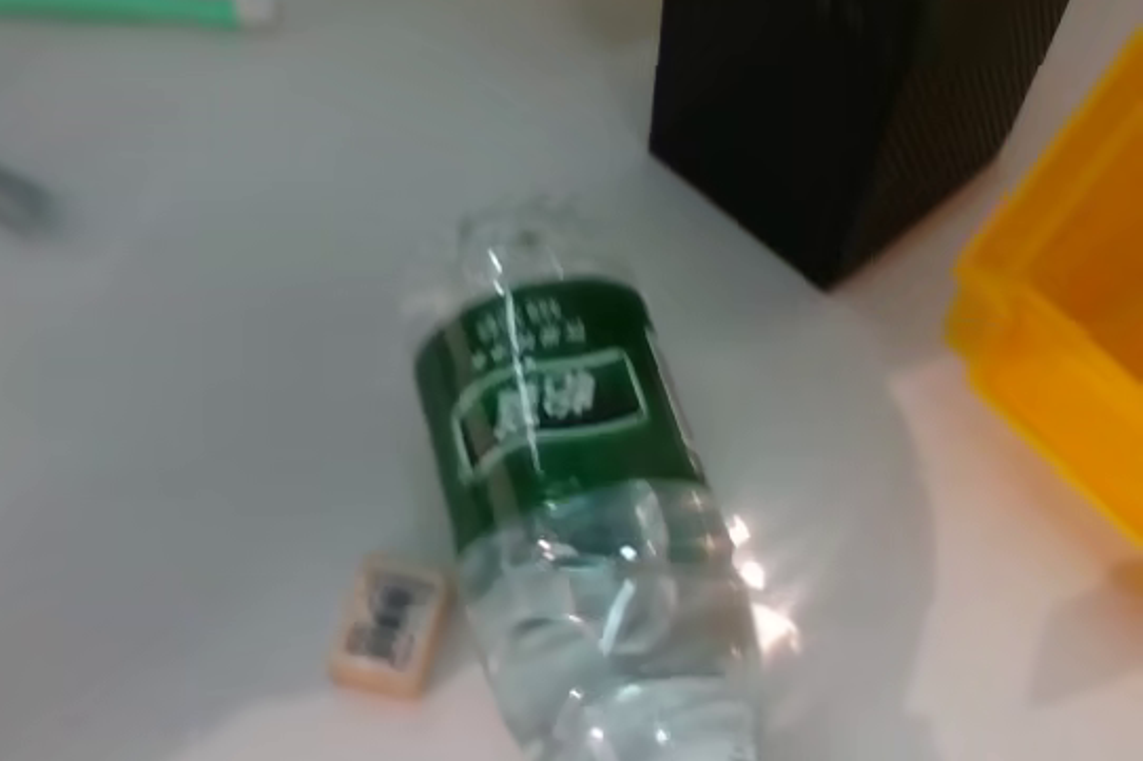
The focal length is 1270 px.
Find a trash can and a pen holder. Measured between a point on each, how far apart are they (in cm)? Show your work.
Trash can: at (1059, 332), depth ≈ 27.2 cm
Pen holder: at (869, 79), depth ≈ 28.6 cm
Offset across the image ≈ 6.8 cm
Depth offset = 28.6 − 27.2 = 1.4 cm
Distance = √(offset across the image² + depth offset²) = √(6.8² + 1.4²) = 6.9 cm
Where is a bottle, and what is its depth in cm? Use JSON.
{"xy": [585, 563], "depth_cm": 26.2}
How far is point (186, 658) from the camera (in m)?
0.31
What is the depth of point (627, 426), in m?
0.27
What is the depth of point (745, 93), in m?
0.32
